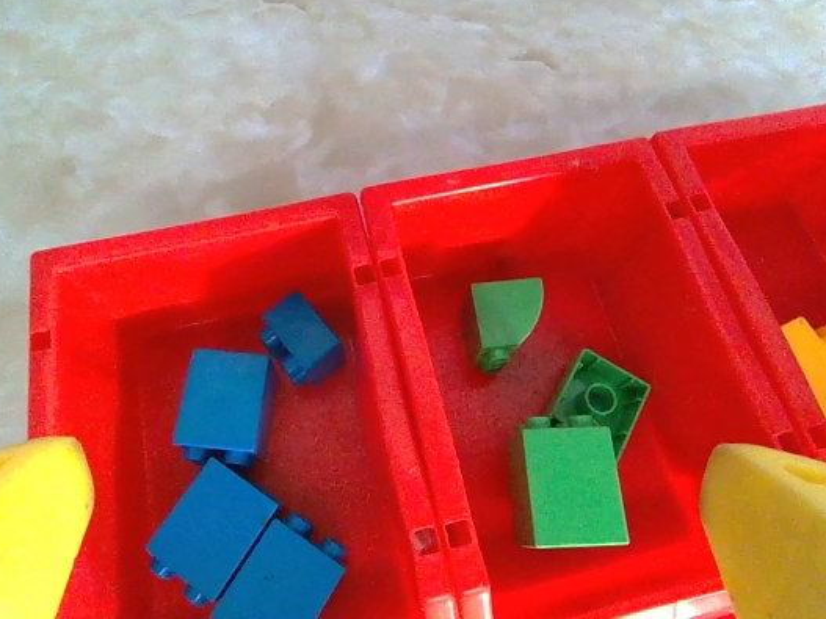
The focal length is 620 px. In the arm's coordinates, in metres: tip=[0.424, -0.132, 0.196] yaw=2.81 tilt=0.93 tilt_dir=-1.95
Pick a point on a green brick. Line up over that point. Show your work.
Green brick: pixel (597, 390)
Spot straight below the gripper: (367, 530)
Error right in the image ≈ 0.096 m
Error up in the image ≈ 0.055 m
Image right, in the arm's axes = (cos(yaw), sin(yaw)) = (cos(2.81), sin(2.81)) = (-0.946, 0.326)
Image up, in the arm's axes = (-sin(yaw), cos(yaw)) = (-0.326, -0.946)
Move = error right * image right + error up * image up = 0.096 * (-0.946, 0.326) + 0.055 * (-0.326, -0.946) = (-0.109, -0.021) m
New position = tip + move = (0.424, -0.132) + (-0.109, -0.021) = (0.315, -0.153) m
Length of the move = sqrt((-0.109)^2 + (-0.021)^2) = 0.111 m
Lined up before moving (within 0.02 m)? 0.111 >= 0.02, so no
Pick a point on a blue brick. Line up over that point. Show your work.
Blue brick: pixel (221, 513)
Spot straight below the gripper: (367, 530)
Error right in the image ≈ -0.055 m
Error up in the image ≈ 0.004 m
Image right, in the arm's axes = (cos(yaw), sin(yaw)) = (cos(2.81), sin(2.81)) = (-0.946, 0.326)
Image up, in the arm's axes = (-sin(yaw), cos(yaw)) = (-0.326, -0.946)
Move = error right * image right + error up * image up = -0.055 * (-0.946, 0.326) + 0.004 * (-0.326, -0.946) = (0.051, -0.022) m
New position = tip + move = (0.424, -0.132) + (0.051, -0.022) = (0.475, -0.154) m
Length of the move = sqrt(0.051^2 + (-0.022)^2) = 0.056 m
Lined up before moving (within 0.02 m)? 0.056 >= 0.02, so no
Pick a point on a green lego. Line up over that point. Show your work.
Green lego: pixel (566, 486)
Spot straight below the gripper: (367, 530)
Error right in the image ≈ 0.067 m
Error up in the image ≈ 0.012 m
Image right, in the arm's axes = (cos(yaw), sin(yaw)) = (cos(2.81), sin(2.81)) = (-0.946, 0.326)
Image up, in the arm's axes = (-sin(yaw), cos(yaw)) = (-0.326, -0.946)
Move = error right * image right + error up * image up = 0.067 * (-0.946, 0.326) + 0.012 * (-0.326, -0.946) = (-0.067, 0.010) m
New position = tip + move = (0.424, -0.132) + (-0.067, 0.010) = (0.357, -0.122) m
Length of the move = sqrt((-0.067)^2 + 0.010^2) = 0.068 m
Lined up before moving (within 0.02 m)? 0.068 >= 0.02, so no
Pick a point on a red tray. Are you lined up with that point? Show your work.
Red tray: pixel (793, 195)
Spot straight below the gripper: (367, 530)
Error right in the image ≈ 0.212 m
Error up in the image ≈ 0.156 m
Image right, in the arm's axes = (cos(yaw), sin(yaw)) = (cos(2.81), sin(2.81)) = (-0.946, 0.326)
Image up, in the arm's axes = (-sin(yaw), cos(yaw)) = (-0.326, -0.946)
Move = error right * image right + error up * image up = 0.212 * (-0.946, 0.326) + 0.156 * (-0.326, -0.946) = (-0.251, -0.078) m
New position = tip + move = (0.424, -0.132) + (-0.251, -0.078) = (0.173, -0.210) m
Length of the move = sqrt((-0.251)^2 + (-0.078)^2) = 0.263 m
Lined up (within 0.02 m)? 0.263 >= 0.02, so no
